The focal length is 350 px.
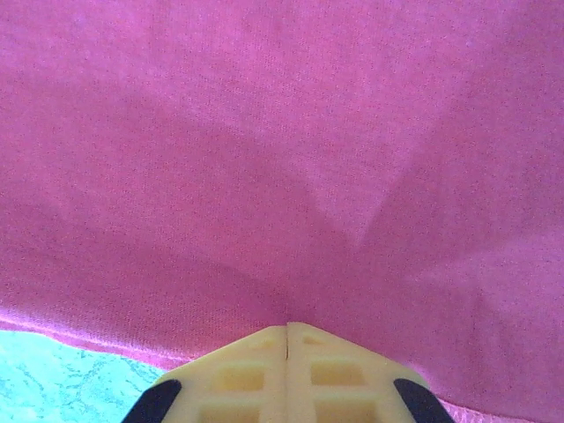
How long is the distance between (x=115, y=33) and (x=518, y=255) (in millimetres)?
131

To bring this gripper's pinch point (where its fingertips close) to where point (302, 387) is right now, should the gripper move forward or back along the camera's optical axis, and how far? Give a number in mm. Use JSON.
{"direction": "back", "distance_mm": 31}

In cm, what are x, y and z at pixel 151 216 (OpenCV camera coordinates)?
(-3.9, 0.1, 10.1)

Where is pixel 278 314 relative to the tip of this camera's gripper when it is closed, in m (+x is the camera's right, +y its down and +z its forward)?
(-0.002, -0.004, 0.012)

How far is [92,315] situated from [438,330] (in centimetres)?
10.8

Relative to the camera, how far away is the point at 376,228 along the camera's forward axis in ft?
0.330

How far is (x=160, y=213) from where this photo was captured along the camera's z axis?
0.100m

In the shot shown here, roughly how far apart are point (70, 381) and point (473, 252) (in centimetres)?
13.4

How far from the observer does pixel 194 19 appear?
0.298ft

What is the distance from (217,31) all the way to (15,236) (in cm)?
8.5

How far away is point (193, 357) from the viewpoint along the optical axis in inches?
4.26

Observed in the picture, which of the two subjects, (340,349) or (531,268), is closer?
(340,349)

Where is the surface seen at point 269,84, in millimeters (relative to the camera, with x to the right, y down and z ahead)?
(-4, -35, 94)

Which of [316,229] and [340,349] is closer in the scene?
[340,349]

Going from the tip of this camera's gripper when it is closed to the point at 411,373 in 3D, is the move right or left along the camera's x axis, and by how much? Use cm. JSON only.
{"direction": "right", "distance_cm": 2.4}

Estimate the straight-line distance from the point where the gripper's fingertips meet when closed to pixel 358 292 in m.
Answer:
0.027

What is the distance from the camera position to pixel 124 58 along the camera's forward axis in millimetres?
93

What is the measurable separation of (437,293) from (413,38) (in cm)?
7.3

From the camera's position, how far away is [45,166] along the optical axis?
0.323 ft

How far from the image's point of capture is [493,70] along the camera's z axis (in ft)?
0.302

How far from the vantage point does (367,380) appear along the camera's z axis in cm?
6.4

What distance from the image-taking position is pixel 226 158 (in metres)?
0.097

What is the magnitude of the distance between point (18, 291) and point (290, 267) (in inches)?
3.32

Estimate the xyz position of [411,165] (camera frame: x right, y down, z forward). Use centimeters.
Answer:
(3.6, -1.3, 9.7)

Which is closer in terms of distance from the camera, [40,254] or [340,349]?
[340,349]
